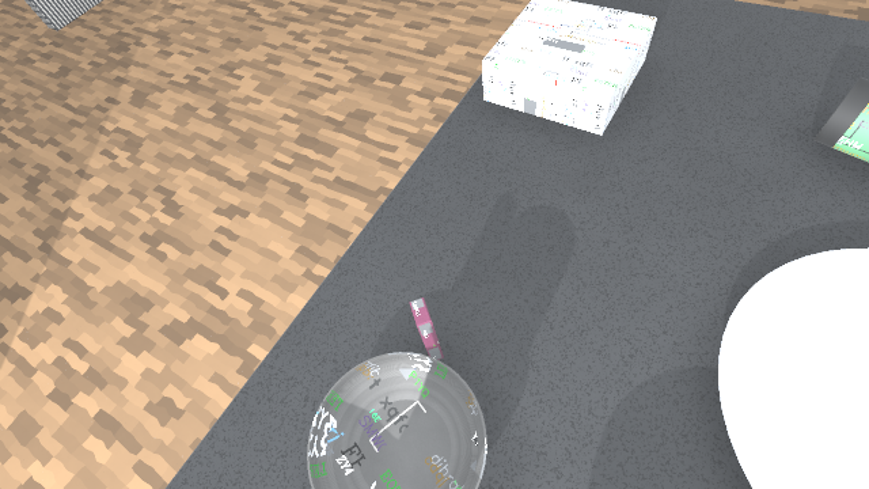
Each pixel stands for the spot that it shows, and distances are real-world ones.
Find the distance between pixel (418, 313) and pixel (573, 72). 0.281 meters
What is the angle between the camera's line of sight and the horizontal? 56 degrees
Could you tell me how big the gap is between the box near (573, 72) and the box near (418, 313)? 0.253 meters
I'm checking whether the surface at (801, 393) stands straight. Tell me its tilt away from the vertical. 90 degrees
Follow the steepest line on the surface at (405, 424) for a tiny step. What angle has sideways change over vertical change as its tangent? 90 degrees
